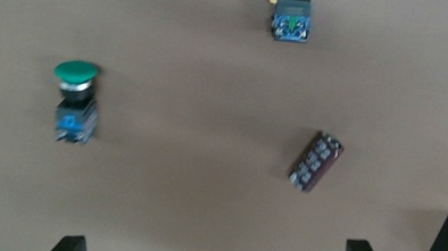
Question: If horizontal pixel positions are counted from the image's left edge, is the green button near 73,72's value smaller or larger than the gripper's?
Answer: Smaller.

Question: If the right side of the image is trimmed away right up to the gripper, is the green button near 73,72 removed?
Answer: No.

